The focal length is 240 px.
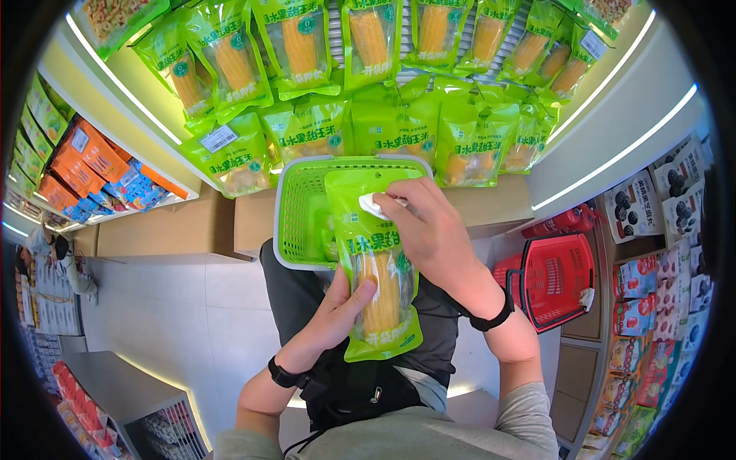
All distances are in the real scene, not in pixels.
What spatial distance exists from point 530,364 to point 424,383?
0.23 metres

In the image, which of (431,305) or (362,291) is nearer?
(362,291)

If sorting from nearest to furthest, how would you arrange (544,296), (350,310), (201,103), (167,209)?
(350,310)
(201,103)
(167,209)
(544,296)

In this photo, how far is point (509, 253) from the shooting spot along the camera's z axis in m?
1.22

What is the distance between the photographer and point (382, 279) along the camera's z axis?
280 mm

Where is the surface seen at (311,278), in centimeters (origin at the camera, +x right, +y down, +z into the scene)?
(-12.2, 13.7, 54.3)

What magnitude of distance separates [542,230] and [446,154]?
0.89 metres

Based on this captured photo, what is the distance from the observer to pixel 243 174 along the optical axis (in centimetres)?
57.2

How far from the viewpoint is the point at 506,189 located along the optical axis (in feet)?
2.51

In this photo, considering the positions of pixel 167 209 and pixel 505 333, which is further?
pixel 167 209

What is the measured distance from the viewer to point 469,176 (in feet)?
2.02

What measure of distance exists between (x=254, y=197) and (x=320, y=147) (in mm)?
358

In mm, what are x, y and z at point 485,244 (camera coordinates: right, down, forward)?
(667, 124, 1153)

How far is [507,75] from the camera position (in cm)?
42.1

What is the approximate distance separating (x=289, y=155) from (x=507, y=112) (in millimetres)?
589

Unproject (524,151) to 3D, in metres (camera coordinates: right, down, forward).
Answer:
(0.518, -0.224, 0.599)

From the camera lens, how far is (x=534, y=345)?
25.5 cm

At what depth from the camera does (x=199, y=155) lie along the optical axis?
0.48 meters

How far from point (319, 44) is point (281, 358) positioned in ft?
1.66

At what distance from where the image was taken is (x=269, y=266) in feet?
1.91

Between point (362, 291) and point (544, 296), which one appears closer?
point (362, 291)

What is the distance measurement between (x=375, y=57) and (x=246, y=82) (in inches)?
9.34

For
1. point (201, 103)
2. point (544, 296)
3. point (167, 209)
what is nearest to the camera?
point (201, 103)
